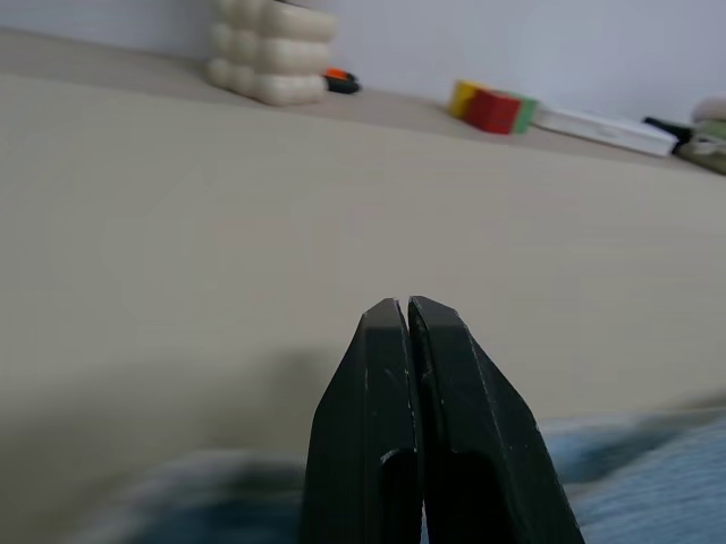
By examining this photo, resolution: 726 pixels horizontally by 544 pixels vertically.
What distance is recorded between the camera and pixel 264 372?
0.369 feet

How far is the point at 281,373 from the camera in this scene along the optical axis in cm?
11.3

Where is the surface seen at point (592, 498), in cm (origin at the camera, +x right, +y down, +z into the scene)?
(4.7, 4.6, 9.0)

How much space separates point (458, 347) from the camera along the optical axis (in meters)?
0.074

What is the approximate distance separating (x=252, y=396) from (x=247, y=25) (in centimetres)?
36.6

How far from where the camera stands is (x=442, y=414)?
0.204 ft

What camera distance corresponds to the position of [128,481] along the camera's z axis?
81 millimetres

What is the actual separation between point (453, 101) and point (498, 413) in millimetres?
532

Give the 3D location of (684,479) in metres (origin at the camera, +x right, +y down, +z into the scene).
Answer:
(0.072, 0.046, 0.099)

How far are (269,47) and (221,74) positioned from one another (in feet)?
0.188

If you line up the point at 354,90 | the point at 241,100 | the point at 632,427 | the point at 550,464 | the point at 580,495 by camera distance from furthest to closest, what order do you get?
1. the point at 354,90
2. the point at 241,100
3. the point at 632,427
4. the point at 580,495
5. the point at 550,464

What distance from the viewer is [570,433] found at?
108 millimetres

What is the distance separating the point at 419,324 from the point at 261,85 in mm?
366

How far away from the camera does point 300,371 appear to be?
4.54 inches

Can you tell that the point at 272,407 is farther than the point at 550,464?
Yes

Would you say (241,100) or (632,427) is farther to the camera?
(241,100)

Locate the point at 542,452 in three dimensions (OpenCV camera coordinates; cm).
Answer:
(2.5, 2.5, 6.1)

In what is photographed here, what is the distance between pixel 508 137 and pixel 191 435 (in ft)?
1.622

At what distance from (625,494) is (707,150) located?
2.319 feet

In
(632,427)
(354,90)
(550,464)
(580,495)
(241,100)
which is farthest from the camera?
(354,90)

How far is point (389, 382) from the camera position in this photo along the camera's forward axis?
68 mm

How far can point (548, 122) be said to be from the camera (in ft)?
1.954

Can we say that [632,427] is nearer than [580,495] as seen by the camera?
No
